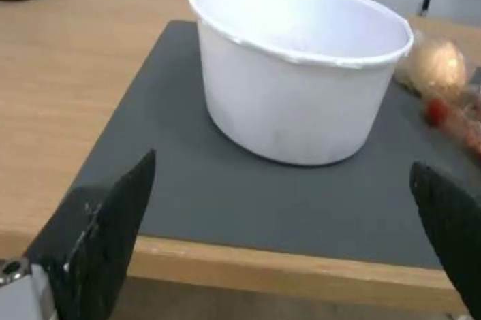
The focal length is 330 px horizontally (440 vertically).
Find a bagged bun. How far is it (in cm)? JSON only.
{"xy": [437, 65], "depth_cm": 44.7}
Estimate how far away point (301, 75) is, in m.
0.27
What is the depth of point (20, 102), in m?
0.35
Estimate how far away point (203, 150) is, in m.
0.33
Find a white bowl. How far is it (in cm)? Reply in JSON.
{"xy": [300, 62], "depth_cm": 26.2}
